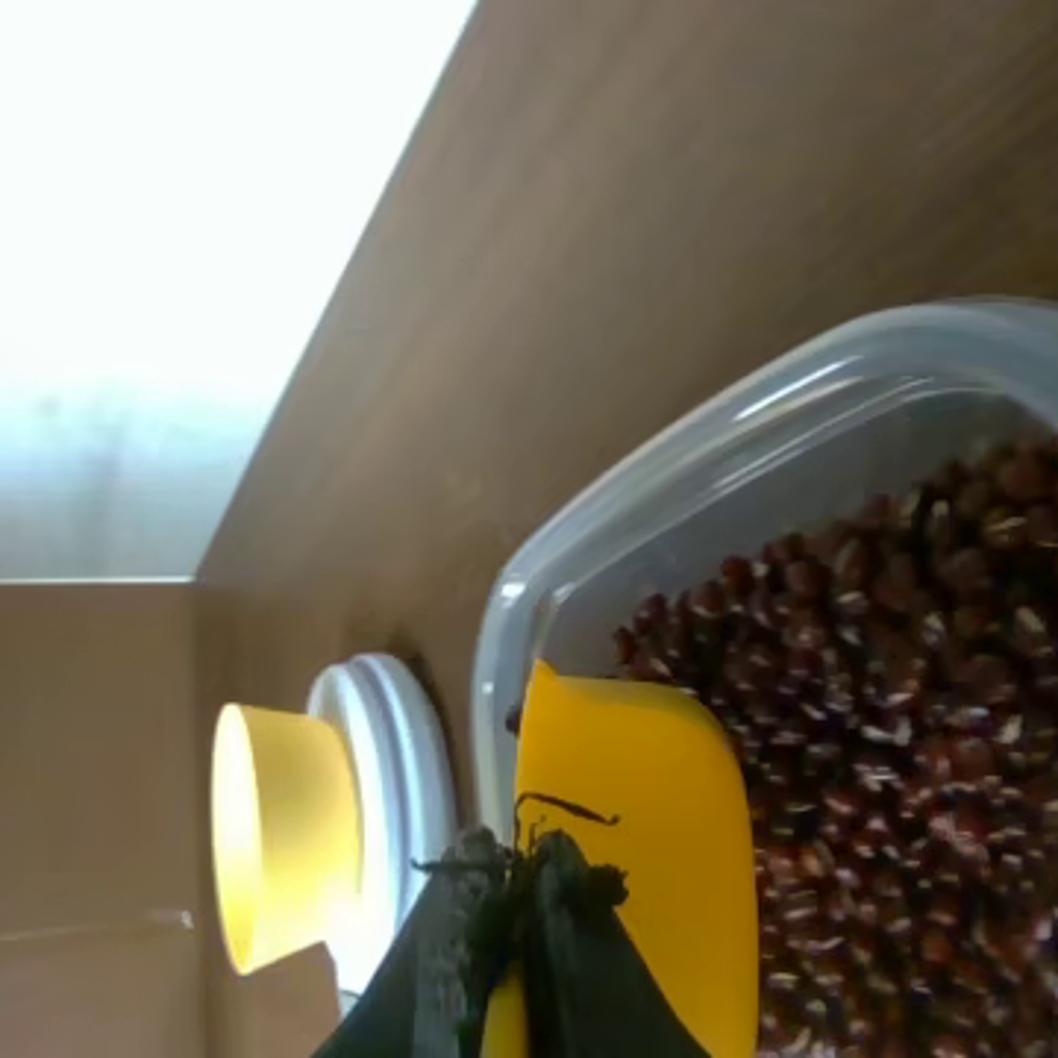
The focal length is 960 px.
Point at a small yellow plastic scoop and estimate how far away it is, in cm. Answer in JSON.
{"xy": [624, 753], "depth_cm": 12.3}
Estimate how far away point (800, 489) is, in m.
0.151
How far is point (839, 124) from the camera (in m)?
0.222
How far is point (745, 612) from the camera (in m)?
0.180
